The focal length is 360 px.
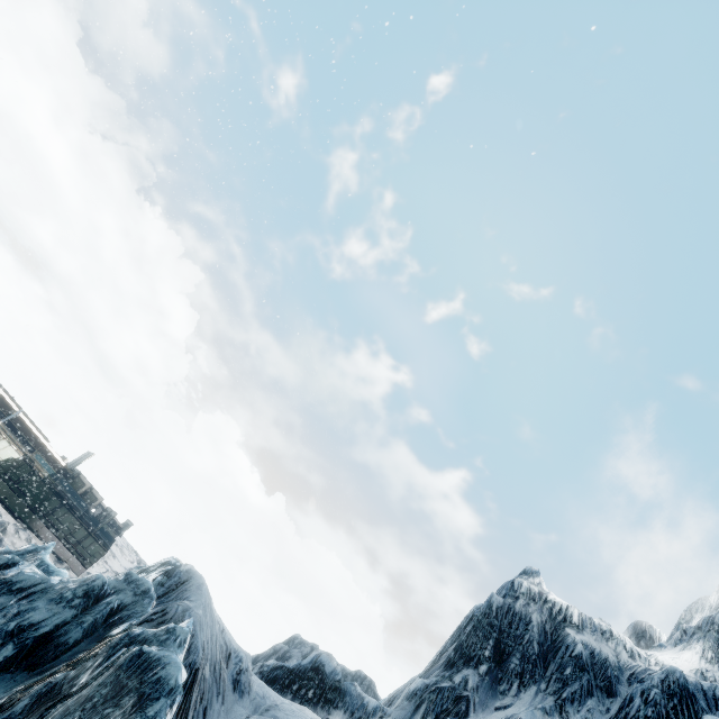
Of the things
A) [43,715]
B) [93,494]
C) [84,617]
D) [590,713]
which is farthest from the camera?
[93,494]

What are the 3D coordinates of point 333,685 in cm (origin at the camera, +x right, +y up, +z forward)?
(-118, -1455, 1603)

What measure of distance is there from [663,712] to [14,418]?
149 ft

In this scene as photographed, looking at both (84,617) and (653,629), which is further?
(653,629)

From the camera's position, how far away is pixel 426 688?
1703 centimetres

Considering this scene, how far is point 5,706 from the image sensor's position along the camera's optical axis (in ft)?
15.9

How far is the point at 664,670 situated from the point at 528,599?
7176 millimetres

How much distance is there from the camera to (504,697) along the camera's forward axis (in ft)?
53.2

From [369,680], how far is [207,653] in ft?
122

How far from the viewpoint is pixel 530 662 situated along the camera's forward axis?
17.5 meters

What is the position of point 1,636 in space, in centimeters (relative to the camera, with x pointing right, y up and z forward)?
(-542, -420, 545)

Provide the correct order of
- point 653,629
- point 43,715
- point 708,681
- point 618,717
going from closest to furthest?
1. point 43,715
2. point 618,717
3. point 708,681
4. point 653,629

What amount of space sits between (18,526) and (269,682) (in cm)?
2508

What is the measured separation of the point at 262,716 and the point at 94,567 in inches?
1596

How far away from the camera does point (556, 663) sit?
17375mm

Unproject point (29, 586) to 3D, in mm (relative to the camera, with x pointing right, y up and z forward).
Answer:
(-5800, -4002, 6324)

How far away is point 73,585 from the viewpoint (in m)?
6.75

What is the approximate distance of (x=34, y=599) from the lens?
6.22 m

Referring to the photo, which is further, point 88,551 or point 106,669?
point 88,551

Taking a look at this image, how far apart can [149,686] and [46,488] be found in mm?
34815

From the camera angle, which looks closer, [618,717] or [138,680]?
[138,680]

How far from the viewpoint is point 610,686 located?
52.6 feet

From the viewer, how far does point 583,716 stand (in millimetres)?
14648
